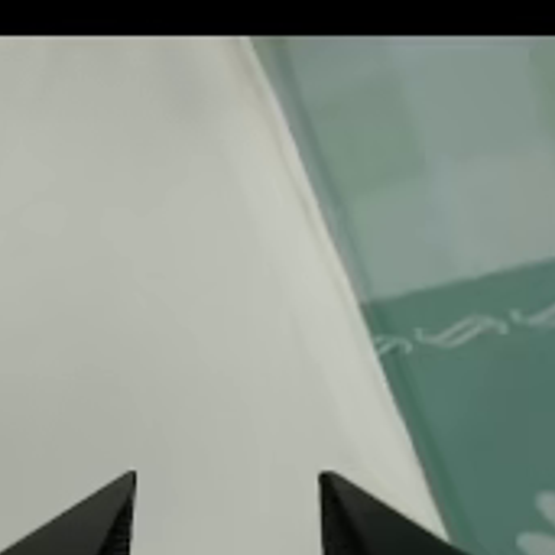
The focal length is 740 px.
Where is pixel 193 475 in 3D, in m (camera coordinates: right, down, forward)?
(-0.042, 0.098, 0.360)

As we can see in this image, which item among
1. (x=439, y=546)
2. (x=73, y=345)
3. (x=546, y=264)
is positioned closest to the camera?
(x=439, y=546)

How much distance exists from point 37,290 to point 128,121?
0.105 meters

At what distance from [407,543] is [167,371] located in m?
0.222

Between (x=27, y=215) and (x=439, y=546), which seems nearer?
(x=439, y=546)

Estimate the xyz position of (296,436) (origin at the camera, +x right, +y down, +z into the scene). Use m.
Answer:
(0.009, 0.071, 0.330)

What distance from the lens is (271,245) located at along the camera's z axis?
314 millimetres

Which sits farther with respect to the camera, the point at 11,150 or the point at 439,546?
the point at 11,150

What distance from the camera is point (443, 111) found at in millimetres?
274

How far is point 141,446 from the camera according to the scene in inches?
14.60

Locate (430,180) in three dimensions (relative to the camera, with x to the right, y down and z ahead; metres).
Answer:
(0.055, -0.035, 0.281)

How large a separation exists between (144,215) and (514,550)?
0.210 meters

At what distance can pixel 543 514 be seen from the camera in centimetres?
28.9

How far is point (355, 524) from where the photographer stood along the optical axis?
15.9 centimetres

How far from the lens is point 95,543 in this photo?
0.144 m

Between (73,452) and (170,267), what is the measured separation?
0.130 meters

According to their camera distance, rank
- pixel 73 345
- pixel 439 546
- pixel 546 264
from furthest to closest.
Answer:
pixel 73 345 > pixel 546 264 > pixel 439 546

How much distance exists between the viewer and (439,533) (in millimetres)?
316

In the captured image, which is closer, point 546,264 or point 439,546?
point 439,546

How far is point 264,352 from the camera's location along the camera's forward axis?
12.90 inches

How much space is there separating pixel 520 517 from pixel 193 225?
18.0 centimetres

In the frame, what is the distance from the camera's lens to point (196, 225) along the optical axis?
1.071 feet
